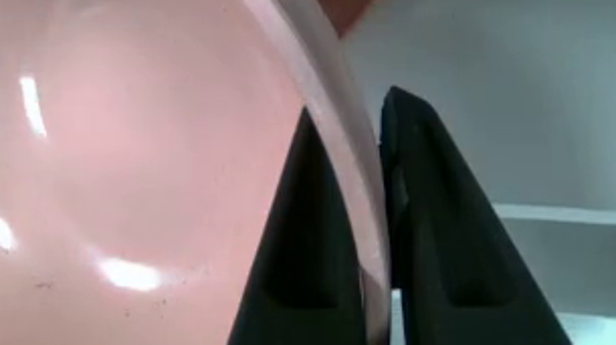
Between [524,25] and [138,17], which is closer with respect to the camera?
[138,17]

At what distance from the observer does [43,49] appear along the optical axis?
162mm

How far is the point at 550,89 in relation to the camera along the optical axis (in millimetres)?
217

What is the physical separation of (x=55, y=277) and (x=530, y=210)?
0.143 meters

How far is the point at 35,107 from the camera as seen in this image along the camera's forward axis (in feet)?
0.552

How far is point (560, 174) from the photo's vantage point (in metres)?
0.211

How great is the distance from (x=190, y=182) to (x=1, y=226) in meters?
0.053

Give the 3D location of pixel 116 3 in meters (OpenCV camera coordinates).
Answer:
(-0.045, -0.039, 0.151)

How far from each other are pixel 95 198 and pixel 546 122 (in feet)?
0.465

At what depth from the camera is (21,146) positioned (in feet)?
0.560

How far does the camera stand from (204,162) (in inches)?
6.23

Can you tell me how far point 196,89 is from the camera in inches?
6.03

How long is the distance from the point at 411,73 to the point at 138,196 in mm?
107

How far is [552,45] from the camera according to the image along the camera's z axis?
22.0 cm

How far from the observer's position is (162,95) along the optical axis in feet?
0.518

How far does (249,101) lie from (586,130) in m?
0.123

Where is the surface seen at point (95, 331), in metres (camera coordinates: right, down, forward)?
(-0.053, 0.040, 0.169)

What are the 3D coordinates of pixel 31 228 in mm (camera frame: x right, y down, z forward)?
(-72, 14, 174)

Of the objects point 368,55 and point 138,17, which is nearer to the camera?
point 138,17

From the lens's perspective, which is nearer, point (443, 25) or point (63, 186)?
point (63, 186)

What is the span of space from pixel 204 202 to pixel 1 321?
2.36 inches
